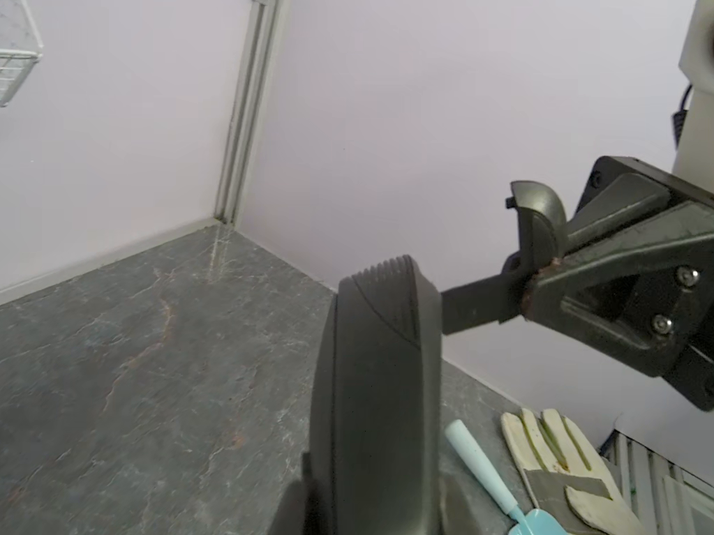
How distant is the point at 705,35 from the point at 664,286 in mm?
75

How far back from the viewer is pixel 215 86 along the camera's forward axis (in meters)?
0.725

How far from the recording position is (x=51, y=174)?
1.830 feet

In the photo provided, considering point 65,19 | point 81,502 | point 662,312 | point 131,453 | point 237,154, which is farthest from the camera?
point 237,154

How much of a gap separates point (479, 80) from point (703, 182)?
0.507 m

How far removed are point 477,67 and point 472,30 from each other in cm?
4.6

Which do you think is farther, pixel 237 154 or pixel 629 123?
pixel 237 154

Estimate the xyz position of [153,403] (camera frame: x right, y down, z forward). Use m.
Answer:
(-0.208, 0.129, 0.492)

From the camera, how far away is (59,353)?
1.650ft

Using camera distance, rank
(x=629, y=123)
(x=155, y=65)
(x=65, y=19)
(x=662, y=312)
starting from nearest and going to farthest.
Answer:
(x=662, y=312)
(x=65, y=19)
(x=629, y=123)
(x=155, y=65)

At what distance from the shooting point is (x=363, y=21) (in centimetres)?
67.6

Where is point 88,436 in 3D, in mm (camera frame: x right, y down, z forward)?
(-246, 144, 444)

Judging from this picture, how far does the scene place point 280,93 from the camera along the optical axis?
0.772 m

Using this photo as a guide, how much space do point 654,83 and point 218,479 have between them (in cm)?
63.4

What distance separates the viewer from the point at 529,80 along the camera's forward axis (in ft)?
1.987

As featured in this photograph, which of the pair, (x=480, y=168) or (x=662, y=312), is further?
(x=480, y=168)

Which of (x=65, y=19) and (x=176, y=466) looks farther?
(x=65, y=19)

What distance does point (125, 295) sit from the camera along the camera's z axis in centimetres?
60.5

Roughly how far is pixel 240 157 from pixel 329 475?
0.812 metres

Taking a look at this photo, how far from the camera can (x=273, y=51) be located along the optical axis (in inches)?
29.64

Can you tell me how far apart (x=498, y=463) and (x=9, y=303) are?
589 millimetres

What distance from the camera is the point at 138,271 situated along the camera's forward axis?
64.8cm

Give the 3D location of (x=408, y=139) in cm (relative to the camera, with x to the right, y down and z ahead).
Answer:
(7.8, -18.2, 69.8)
